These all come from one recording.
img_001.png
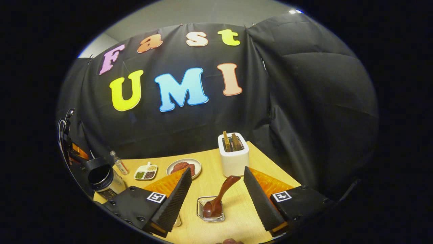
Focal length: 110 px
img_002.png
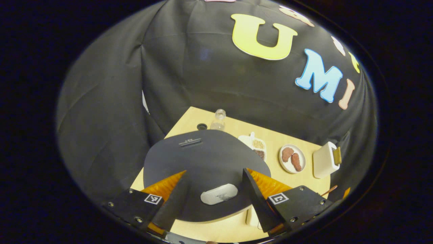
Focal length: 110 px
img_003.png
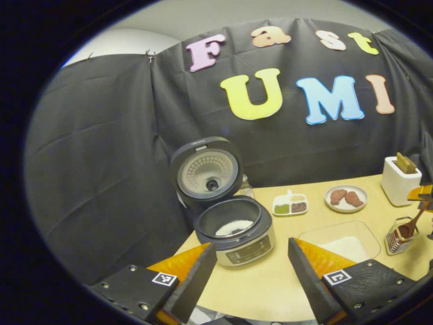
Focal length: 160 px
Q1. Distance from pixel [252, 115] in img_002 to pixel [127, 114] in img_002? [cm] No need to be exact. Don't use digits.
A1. Eighty-seven centimetres

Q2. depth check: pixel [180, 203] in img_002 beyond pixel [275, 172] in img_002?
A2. No

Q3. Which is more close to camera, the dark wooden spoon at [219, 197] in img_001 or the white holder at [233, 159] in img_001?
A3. The dark wooden spoon

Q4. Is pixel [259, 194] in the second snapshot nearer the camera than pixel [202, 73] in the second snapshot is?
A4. Yes

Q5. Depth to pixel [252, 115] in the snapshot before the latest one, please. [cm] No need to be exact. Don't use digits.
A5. Sixty-nine centimetres

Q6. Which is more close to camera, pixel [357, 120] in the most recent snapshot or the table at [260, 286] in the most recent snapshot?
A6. The table at [260, 286] in the most recent snapshot

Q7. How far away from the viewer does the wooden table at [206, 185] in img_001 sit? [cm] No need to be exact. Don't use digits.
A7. Forty-one centimetres

